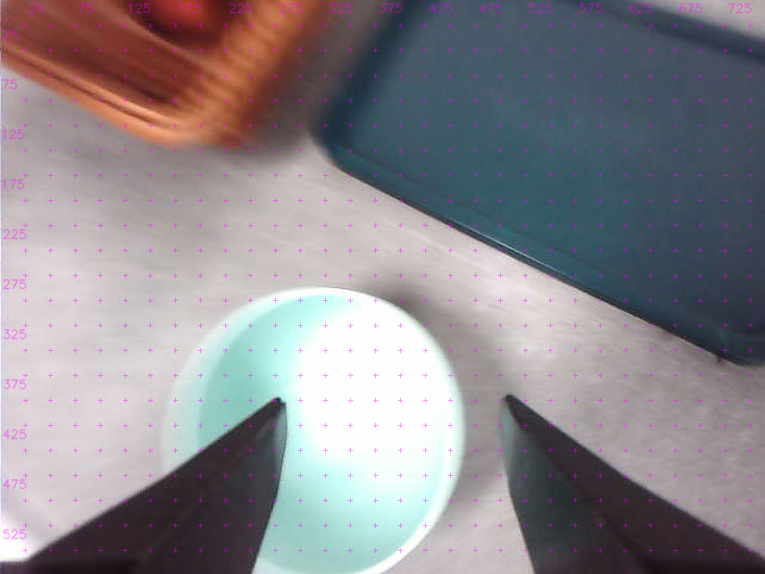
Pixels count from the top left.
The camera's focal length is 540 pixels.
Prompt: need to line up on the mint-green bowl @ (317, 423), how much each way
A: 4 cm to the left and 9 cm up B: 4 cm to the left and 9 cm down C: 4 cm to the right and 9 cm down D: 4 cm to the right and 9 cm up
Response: B

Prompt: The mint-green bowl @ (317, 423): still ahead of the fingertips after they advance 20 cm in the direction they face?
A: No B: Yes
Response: A

